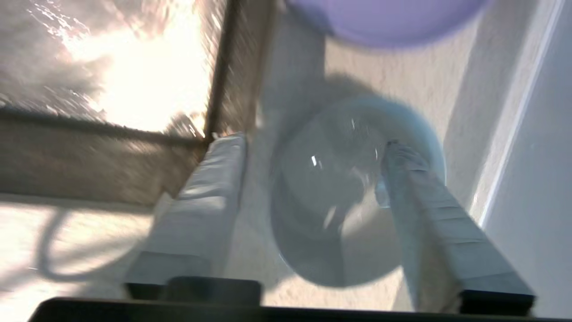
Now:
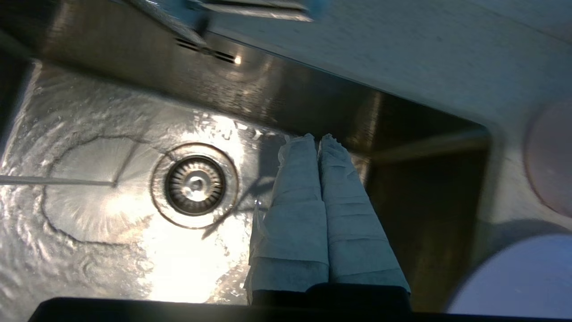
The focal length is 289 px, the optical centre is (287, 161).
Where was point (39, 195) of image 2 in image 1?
out of view
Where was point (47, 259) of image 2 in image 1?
out of view
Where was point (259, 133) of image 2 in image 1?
out of view
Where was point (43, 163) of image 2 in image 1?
out of view
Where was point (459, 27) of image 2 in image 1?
out of view
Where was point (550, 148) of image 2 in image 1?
out of view
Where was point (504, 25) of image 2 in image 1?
out of view
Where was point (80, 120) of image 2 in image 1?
out of view
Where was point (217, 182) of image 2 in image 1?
out of view
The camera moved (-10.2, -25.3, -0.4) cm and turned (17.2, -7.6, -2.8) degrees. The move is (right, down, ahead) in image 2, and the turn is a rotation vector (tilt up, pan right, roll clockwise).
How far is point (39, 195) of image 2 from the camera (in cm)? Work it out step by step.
Match in image 1: out of view, so can't triangulate
Estimated depth ≈ 37.5 cm
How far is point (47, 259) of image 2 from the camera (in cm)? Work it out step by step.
Match in image 1: out of view, so can't triangulate
Estimated depth ≈ 37.2 cm
